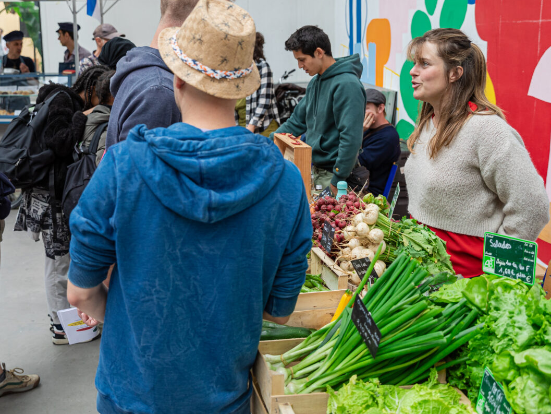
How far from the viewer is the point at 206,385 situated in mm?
1464

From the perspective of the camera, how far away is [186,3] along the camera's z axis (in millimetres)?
2157

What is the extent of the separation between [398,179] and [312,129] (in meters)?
1.20

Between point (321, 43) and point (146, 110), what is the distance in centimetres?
256

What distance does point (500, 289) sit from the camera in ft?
6.05

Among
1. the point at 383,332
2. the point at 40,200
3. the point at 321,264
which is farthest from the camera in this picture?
the point at 40,200

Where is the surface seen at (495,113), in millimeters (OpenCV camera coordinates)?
(899, -383, 2462)

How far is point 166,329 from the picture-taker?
4.54 feet

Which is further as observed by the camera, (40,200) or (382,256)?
(40,200)

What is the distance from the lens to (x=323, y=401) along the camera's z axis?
1738 mm

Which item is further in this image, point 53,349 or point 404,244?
point 53,349

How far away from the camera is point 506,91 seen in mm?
5393

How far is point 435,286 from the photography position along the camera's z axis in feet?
6.90

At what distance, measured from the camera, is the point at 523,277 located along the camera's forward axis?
6.79ft

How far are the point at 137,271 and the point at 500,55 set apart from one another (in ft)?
16.4

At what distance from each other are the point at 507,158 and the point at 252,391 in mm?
1358

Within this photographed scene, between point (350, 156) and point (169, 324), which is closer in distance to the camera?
point (169, 324)

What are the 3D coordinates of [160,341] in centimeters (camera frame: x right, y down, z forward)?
(-28, 32, 139)

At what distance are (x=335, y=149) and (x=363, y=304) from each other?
106 inches

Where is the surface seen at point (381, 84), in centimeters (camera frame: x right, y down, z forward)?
(158, -183, 886)

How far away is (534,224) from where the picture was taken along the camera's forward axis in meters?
2.41

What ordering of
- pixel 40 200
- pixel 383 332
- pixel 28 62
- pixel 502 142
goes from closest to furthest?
pixel 383 332
pixel 502 142
pixel 40 200
pixel 28 62

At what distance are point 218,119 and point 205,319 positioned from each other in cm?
48
